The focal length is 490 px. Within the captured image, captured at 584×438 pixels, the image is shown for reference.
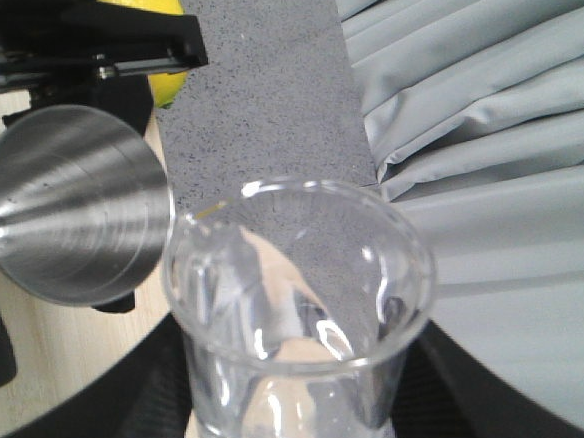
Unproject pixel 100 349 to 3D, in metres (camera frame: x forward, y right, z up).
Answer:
(0.267, -0.102, -0.069)

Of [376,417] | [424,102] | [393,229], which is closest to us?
[376,417]

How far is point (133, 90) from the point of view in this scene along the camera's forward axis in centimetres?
13.9

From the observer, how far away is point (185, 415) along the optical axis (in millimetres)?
98

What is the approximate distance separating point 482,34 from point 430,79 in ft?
0.229

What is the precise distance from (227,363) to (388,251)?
0.168ft

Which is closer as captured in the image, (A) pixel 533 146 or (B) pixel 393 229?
(B) pixel 393 229

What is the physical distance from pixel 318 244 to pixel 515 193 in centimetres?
44.1

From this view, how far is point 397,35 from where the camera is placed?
0.548 meters

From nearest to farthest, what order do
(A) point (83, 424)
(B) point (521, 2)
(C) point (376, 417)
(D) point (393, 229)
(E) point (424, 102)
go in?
1. (A) point (83, 424)
2. (C) point (376, 417)
3. (D) point (393, 229)
4. (B) point (521, 2)
5. (E) point (424, 102)

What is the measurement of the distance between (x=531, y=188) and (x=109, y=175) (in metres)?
0.454

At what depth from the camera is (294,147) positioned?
0.471m

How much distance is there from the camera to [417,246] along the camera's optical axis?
110 mm

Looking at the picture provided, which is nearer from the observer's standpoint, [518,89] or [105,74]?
[105,74]

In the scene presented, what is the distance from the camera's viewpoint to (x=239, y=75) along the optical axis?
16.69 inches

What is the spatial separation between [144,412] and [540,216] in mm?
503

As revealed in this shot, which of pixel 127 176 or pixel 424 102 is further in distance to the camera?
pixel 424 102

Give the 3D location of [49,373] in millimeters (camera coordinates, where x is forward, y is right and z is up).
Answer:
(245, -118, -75)

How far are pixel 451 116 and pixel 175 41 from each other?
40.0 centimetres

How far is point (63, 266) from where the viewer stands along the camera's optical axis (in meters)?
0.130

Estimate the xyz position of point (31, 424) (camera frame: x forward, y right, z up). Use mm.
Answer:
(69, -36, -28)

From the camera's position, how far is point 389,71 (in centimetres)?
56.0

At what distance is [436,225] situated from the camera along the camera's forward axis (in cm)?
55.8
